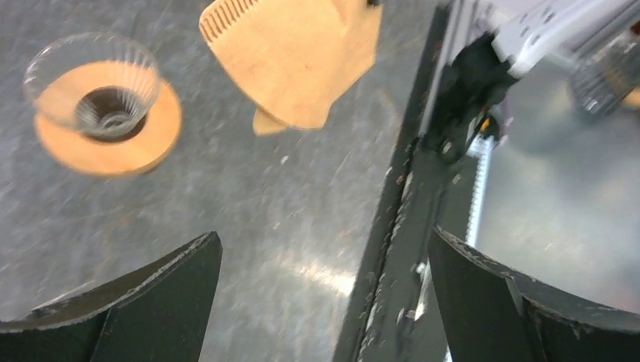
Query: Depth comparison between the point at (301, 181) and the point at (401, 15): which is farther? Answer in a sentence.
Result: I'd go with the point at (401, 15).
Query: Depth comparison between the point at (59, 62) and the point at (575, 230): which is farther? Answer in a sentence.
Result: I'd go with the point at (575, 230).
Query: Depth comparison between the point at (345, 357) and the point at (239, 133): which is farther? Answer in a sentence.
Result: I'd go with the point at (239, 133).
